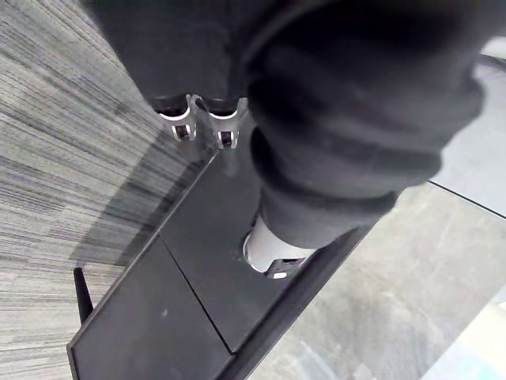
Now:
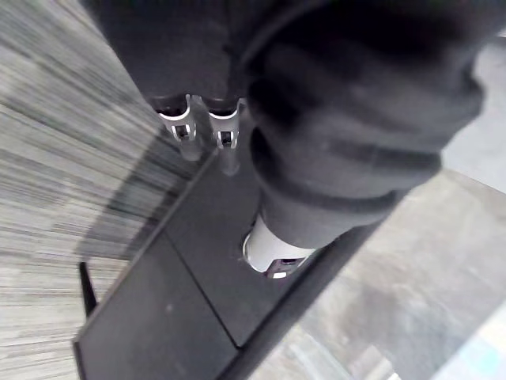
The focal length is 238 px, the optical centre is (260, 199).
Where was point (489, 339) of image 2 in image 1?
[467, 345]
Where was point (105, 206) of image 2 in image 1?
[101, 212]
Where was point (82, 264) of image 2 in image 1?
[77, 270]
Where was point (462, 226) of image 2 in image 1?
[443, 236]
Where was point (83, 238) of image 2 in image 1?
[79, 244]
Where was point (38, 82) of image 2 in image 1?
[36, 92]
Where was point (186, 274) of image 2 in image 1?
[180, 280]
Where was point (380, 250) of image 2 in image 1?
[364, 258]
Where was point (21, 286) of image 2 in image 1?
[16, 292]
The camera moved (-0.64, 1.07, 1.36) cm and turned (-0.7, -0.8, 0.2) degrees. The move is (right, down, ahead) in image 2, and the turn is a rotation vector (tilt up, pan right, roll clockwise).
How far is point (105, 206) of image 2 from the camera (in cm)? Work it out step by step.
In image 1: (101, 212)
Lens distortion: small
Corrected for the turn = (101, 212) rotated by (0.7, 0.8, -0.2) degrees = (106, 210)
Parallax in y = 210 - 206 = 4 px, too small to triangulate
Depth by eye ≈ 69.6 cm
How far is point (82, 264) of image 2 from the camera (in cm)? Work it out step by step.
In image 1: (77, 270)
Lens distortion: small
Corrected for the turn = (77, 270) rotated by (0.7, 0.8, -0.2) degrees = (83, 267)
Parallax in y = 267 - 264 = 3 px, too small to triangulate
Depth by eye ≈ 73.4 cm
